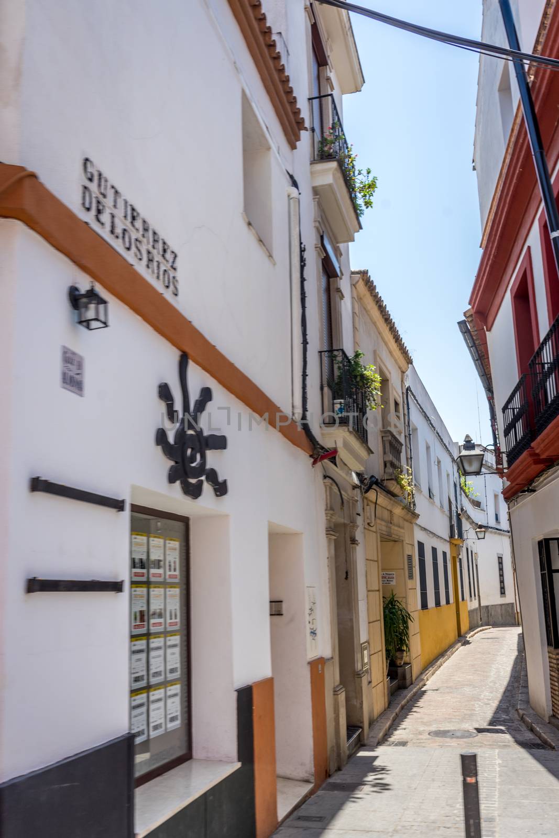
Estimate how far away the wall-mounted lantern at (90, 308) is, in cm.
344.3
